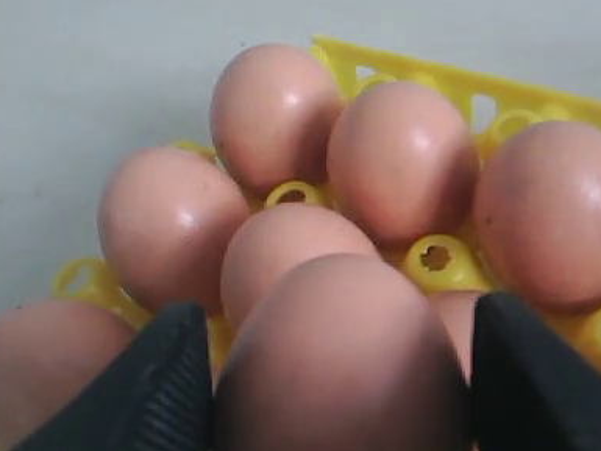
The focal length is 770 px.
I'm checking: the spot at pixel [437, 431] further than 0.04 m from the camera? Yes or no?
Answer:
yes
The spot at pixel [228, 241] closer than the brown egg located at [339, 414]? Yes or no?
Answer:
no
Camera-to-spot at pixel [28, 323] range? Answer in a sentence.
Answer:
The spot at pixel [28, 323] has a depth from the camera of 0.197 m.
Where along the depth axis is the spot at pixel [575, 364], counting from the camera? Answer in a sentence.
Answer:
The range from the camera to the spot at pixel [575, 364] is 0.095 m.
Find the distance between the spot at pixel [353, 77] and the brown egg located at [339, 414]. Answer in a sentence.
Answer:
A straight line from the spot at pixel [353, 77] to the brown egg located at [339, 414] would be 0.188 m long.
